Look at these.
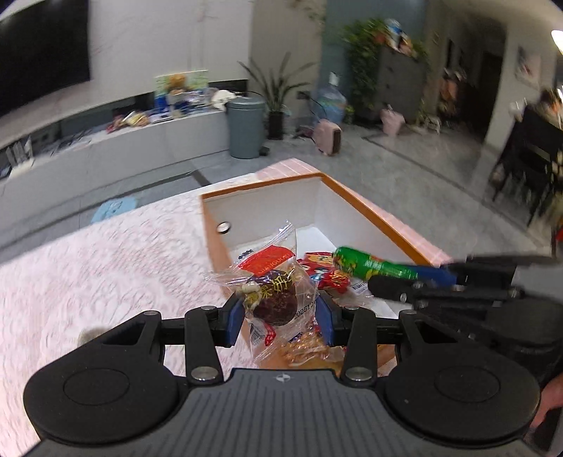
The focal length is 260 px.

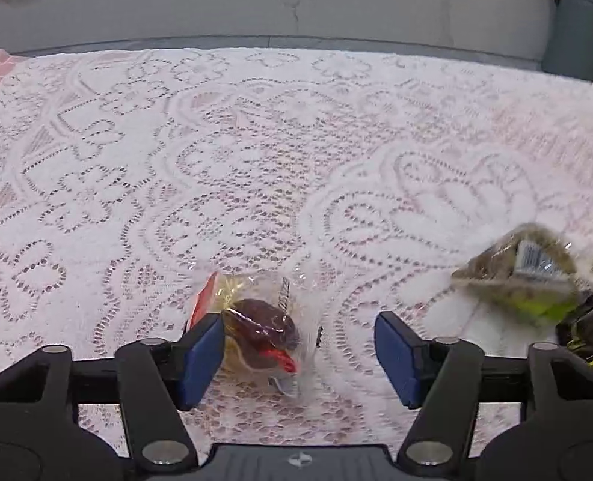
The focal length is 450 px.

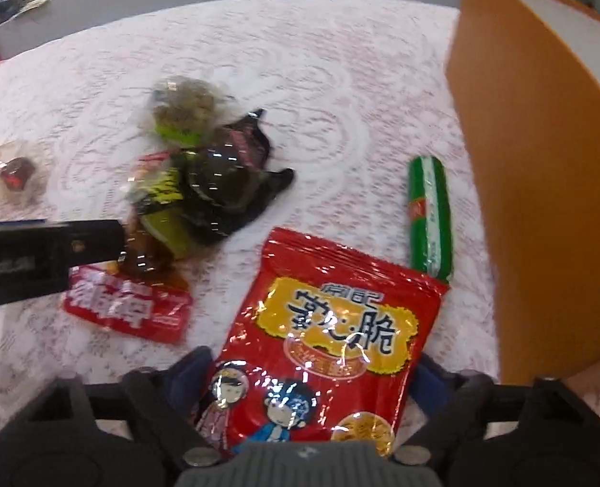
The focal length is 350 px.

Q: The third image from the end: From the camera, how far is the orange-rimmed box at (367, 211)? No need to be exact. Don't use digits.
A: Thirty-seven centimetres.
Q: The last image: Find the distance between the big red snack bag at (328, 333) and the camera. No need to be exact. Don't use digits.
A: Twelve centimetres.
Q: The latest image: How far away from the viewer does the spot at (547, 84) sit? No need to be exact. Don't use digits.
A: Twelve centimetres.
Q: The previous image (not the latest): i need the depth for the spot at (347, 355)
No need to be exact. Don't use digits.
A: Twenty-one centimetres.
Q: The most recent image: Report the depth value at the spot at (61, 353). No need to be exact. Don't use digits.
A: Sixteen centimetres.
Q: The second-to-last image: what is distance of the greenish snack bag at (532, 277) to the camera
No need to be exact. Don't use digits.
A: Twenty centimetres.
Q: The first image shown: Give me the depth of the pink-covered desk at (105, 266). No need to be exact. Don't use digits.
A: Thirty-nine centimetres.
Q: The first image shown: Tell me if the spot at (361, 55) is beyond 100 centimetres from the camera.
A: Yes.
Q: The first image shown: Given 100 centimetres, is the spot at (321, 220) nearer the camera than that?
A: Yes.
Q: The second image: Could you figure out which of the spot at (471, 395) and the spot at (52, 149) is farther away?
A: The spot at (52, 149).
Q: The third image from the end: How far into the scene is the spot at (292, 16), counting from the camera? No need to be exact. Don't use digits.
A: One hundred sixty-eight centimetres.
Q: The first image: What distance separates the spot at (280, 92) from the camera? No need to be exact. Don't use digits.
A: One hundred ninety-two centimetres.
